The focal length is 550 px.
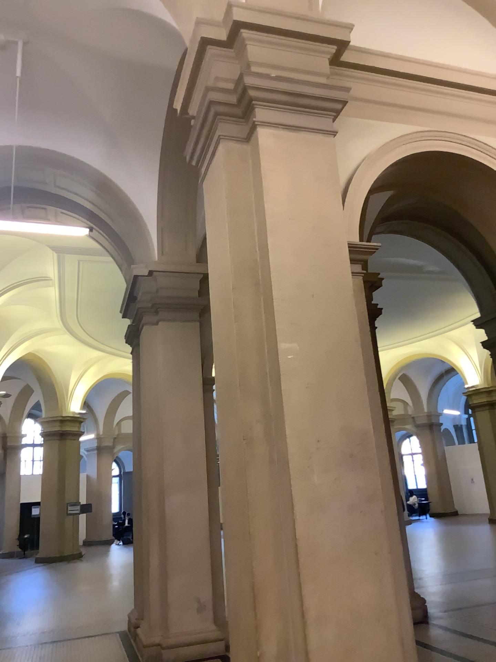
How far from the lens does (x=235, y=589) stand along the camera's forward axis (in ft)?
9.43

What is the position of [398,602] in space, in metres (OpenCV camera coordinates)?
(0.78, 1.44, 2.83)

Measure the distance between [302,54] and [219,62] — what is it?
0.57m

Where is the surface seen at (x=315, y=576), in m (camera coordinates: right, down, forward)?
(0.34, 1.27, 2.76)

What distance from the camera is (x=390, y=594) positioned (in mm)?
2832

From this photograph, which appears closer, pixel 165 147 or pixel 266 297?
pixel 266 297

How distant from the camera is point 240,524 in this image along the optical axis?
9.65 ft

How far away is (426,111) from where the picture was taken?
4.21m

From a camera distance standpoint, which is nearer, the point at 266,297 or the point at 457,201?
the point at 266,297

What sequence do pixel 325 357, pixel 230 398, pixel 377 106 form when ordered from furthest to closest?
pixel 377 106, pixel 230 398, pixel 325 357

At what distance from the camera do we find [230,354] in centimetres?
342

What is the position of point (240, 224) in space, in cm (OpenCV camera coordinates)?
(-4, -63, 349)

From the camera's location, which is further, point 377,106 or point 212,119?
point 377,106

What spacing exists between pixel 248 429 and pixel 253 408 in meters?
0.12

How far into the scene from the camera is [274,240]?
329 cm

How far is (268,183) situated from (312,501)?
1888 mm

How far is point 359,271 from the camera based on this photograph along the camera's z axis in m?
3.52

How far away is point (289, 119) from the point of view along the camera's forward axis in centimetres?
354

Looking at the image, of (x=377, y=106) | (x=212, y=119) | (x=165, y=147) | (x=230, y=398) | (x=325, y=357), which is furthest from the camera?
(x=165, y=147)

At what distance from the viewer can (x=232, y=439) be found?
10.5ft

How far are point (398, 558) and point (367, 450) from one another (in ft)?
1.89

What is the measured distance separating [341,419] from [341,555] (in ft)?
2.32

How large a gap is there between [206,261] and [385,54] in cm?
206
